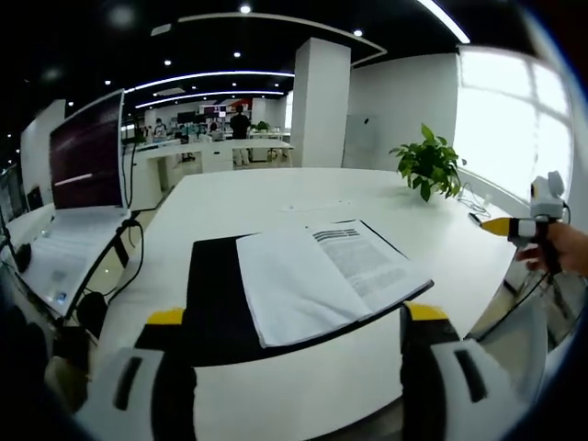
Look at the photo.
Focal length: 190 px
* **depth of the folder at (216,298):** 30.0 cm
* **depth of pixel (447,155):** 67.8 cm
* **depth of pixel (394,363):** 19.8 cm
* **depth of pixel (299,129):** 281.6 cm
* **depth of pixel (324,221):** 57.4 cm
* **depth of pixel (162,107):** 473.1 cm
